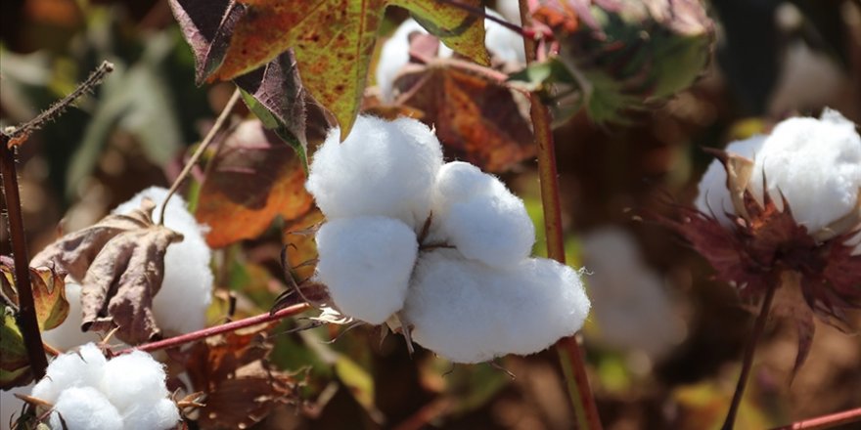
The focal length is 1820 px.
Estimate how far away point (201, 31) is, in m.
0.537
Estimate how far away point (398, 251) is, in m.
0.505
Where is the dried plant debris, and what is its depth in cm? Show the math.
Position in the image: (116, 272)
Opposite edges: (109, 215), (126, 342)
Apparent size = sqrt((126 - 109)^2 + (342 - 215)^2) = 128 px
Physical size: about 4.1 cm
Depth = focal length * physical size / apparent size = 1820 * 4.1 / 128 = 58.3 cm
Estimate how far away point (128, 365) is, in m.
0.519
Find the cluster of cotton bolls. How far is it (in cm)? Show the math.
Position in the image: (435, 247)
Opposite edges: (314, 155), (557, 339)
Apparent size = sqrt((557 - 314)^2 + (339 - 155)^2) = 305 px
Physical size: about 8.6 cm
Depth = focal length * physical size / apparent size = 1820 * 8.6 / 305 = 51.3 cm
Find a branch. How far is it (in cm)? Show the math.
Position in the image: (219, 328)
Opposite edges: (117, 354), (309, 307)
Apparent size = sqrt((309 - 117)^2 + (354 - 307)^2) = 198 px
Physical size: about 6.0 cm
Depth = focal length * physical size / apparent size = 1820 * 6.0 / 198 = 55.2 cm
